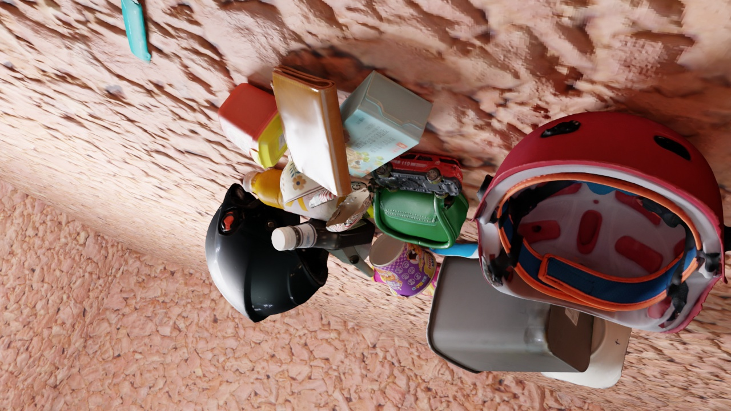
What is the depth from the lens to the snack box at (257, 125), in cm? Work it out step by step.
Edge pixels: (226, 98), (286, 149)
True size across the view ≈ 10.0 cm
Size in pixels = √((286 - 226)² + (149 - 98)²) = 79 px
Focal length ≈ 520 px
Distance from the camera = focal length · true size / size in pixels = 520 · 10.0 / 79 = 65.8 cm
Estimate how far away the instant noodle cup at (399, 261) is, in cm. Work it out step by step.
Edge pixels: (368, 257), (435, 280)
True size across the view ≈ 13.6 cm
Size in pixels = √((435 - 368)² + (280 - 257)²) = 71 px
Distance from the camera = focal length · true size / size in pixels = 520 · 13.6 / 71 = 99.6 cm
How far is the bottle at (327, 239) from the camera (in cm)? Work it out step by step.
Edge pixels: (271, 235), (374, 233)
True size across the view ≈ 17.2 cm
Size in pixels = √((374 - 271)² + (235 - 233)²) = 103 px
Distance from the camera = focal length · true size / size in pixels = 520 · 17.2 / 103 = 86.8 cm
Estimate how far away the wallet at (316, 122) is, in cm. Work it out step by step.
Edge pixels: (300, 72), (331, 192)
True size across the view ≈ 14.0 cm
Size in pixels = √((331 - 300)² + (192 - 72)²) = 124 px
Distance from the camera = focal length · true size / size in pixels = 520 · 14.0 / 124 = 58.7 cm
